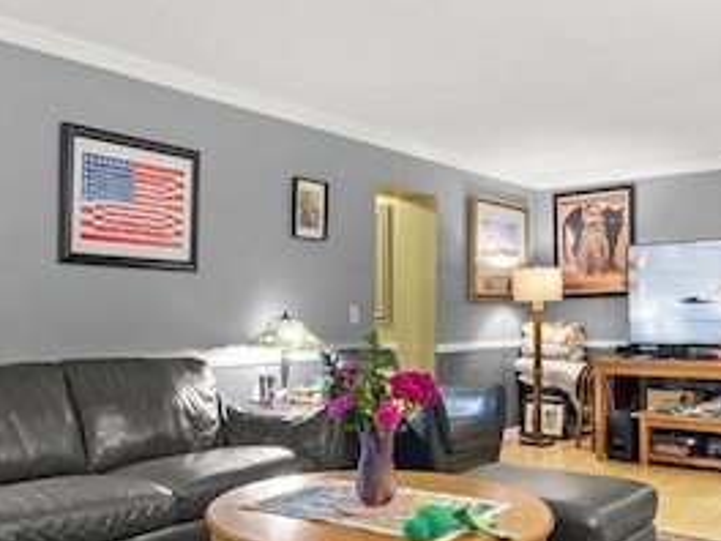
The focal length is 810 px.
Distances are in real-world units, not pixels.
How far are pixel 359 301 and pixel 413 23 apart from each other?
2262mm

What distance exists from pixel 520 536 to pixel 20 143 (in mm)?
2757

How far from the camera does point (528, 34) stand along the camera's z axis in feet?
12.0

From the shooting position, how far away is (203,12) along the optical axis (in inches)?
134

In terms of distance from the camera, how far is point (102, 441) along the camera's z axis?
335cm

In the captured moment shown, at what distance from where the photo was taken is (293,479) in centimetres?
276

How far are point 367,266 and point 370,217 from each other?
0.34 meters

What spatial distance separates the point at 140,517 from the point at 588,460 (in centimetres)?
386

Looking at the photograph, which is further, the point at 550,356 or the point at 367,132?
the point at 550,356

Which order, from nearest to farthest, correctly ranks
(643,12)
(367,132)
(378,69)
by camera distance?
(643,12), (378,69), (367,132)

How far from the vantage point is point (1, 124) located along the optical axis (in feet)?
11.6

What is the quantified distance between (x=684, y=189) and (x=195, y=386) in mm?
4507

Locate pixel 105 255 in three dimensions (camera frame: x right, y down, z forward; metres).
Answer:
(-1.23, -0.07, 3.88)

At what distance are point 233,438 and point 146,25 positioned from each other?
1.92 metres

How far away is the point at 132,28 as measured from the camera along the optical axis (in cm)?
361

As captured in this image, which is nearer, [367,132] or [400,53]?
[400,53]

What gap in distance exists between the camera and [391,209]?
6.49 metres

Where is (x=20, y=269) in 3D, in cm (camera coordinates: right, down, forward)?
(-152, 0, 358)

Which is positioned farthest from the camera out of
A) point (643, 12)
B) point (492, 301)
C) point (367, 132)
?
point (492, 301)

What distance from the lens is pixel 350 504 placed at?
2432mm

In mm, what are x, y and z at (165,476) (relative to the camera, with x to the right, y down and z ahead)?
(-764, 809, 3099)

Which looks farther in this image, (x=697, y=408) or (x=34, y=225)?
(x=697, y=408)

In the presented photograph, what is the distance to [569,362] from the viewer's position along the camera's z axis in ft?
21.7
